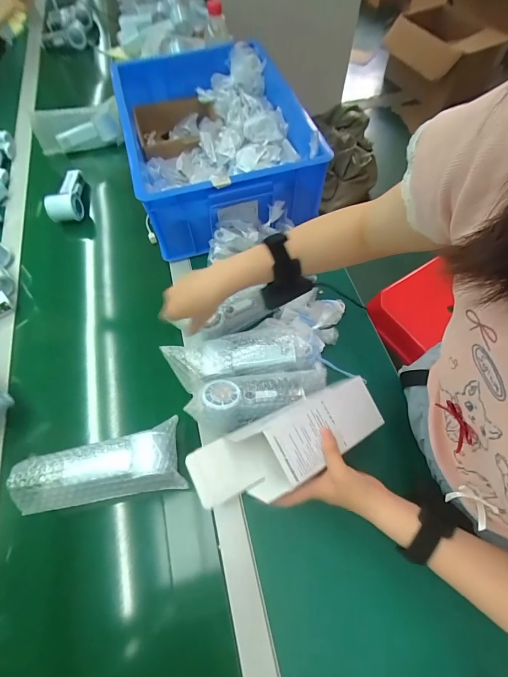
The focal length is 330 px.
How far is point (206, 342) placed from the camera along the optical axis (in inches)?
20.58

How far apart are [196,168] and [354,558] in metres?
0.76

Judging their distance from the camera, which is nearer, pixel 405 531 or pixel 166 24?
pixel 405 531

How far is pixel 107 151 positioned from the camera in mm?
863

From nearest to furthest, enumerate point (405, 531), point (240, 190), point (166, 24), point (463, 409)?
point (463, 409), point (405, 531), point (240, 190), point (166, 24)

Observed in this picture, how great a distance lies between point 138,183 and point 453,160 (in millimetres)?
494

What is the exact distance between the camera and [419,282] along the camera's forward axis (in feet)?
2.18

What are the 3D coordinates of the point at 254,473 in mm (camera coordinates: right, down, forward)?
(0, 175, 432)

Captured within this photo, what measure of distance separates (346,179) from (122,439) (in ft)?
5.70

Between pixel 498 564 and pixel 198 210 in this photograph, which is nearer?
pixel 498 564

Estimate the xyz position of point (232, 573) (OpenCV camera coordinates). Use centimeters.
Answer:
(-2.9, 31.4, 44.5)

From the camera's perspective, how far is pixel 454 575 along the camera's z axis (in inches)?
12.64

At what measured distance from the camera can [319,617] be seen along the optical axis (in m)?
0.42

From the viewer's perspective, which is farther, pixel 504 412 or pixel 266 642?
pixel 266 642

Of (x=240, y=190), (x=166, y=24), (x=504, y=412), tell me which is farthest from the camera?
(x=166, y=24)

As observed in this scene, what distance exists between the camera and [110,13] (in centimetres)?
99.2

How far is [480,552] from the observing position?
32.2 cm

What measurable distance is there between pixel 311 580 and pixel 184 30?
1270 mm

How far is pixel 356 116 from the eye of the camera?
2031 millimetres

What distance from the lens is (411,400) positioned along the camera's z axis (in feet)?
1.58

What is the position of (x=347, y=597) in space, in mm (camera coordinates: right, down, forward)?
(121, 333, 428)

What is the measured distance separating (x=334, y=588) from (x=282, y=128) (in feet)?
2.62

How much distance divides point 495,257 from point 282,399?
14.68 inches
